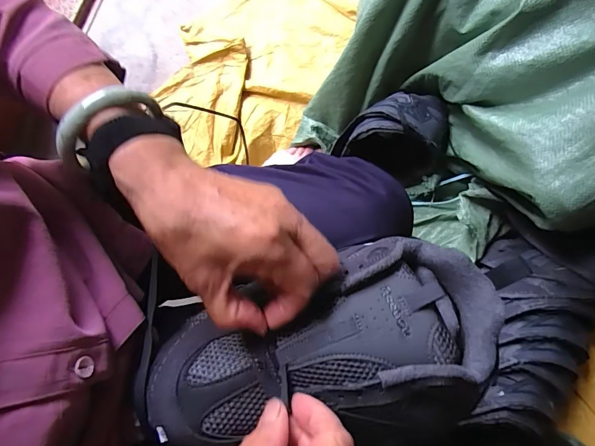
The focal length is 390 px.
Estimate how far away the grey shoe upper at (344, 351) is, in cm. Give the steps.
Opposite edges: (142, 344), (497, 344)
Physical span ≈ 24.9 cm
Span in pixels = 497 − 142 = 355 px
Distance = focal length × physical span / span in pixels = 390 × 24.9 / 355 = 27.4 cm
